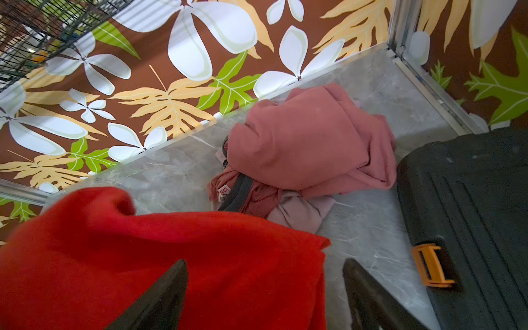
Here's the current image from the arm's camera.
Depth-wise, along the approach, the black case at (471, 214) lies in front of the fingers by 0.077 metres.
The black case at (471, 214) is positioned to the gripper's right.
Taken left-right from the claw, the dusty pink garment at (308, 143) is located 0.071 metres to the right.
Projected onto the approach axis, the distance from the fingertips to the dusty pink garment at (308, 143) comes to 0.198 metres.
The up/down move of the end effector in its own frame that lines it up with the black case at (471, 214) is 0.034 metres down.
